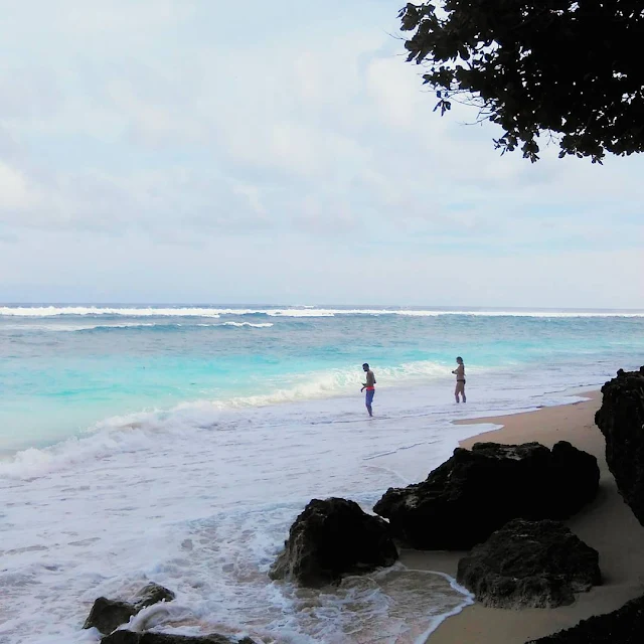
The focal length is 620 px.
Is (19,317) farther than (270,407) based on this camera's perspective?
Yes

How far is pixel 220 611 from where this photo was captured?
5070 mm

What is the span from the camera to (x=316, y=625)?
476 cm

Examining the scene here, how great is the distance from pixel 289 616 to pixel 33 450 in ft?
27.3

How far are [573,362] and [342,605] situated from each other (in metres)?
27.5

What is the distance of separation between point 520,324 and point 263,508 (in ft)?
233

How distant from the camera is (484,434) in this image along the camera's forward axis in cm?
1247

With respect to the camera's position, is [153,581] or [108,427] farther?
[108,427]

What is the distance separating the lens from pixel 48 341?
35906 millimetres

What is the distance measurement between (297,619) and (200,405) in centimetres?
1296

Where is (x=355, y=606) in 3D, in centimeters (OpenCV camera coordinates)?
(28, 233, 506)

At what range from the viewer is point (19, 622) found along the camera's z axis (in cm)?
502

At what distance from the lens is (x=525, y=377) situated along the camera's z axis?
24078 millimetres

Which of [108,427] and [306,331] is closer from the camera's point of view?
[108,427]

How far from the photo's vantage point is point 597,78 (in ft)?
14.7

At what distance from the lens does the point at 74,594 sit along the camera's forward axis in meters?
5.55

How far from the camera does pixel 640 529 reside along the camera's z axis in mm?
5656

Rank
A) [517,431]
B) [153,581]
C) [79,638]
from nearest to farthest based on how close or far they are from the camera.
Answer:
[79,638] → [153,581] → [517,431]

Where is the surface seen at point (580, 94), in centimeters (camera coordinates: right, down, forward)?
(194, -171, 463)

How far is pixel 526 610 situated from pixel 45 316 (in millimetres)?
71931

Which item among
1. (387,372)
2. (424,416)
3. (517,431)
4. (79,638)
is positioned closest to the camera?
(79,638)

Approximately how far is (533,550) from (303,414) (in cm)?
1139

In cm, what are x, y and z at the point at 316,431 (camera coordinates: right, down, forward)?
(-12, 241, 1364)
